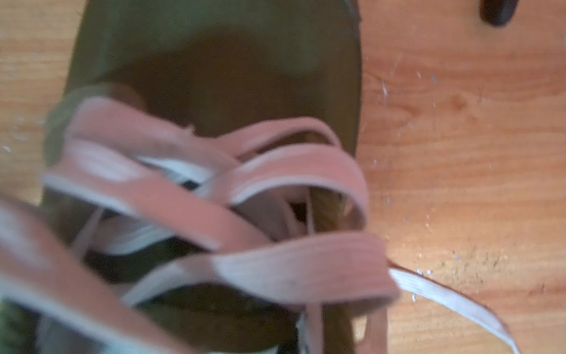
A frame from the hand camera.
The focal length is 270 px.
**Question:** How far away does the surface at (x=450, y=129) sit from the point where this was shot (centimetres)? Tell me briefly.
**Answer:** 15.3 cm.

**Question:** Compared with the surface at (x=488, y=211), is the surface at (x=54, y=88) closer to the camera? Yes or no?
**Answer:** yes

**Question:** Not the pixel distance, the real one: how far is the surface at (x=488, y=211) from the surface at (x=54, y=88) (centimetres)? Tell me briefly.
**Answer:** Looks like 23.9 cm.

**Question:** farther from camera: the surface at (x=80, y=16) or the surface at (x=526, y=211)? Tell me briefly.
**Answer:** The surface at (x=526, y=211) is the farther one.

**Question:** If I'm looking through this camera, how far away is the surface at (x=520, y=189) (centimetres)? Tell me briefly.
**Answer:** 16.1 cm, roughly.

**Question:** How far back from the lens is the surface at (x=502, y=132) (centimetres)? Tell me briefly.
**Answer:** Maybe 15.7 cm.

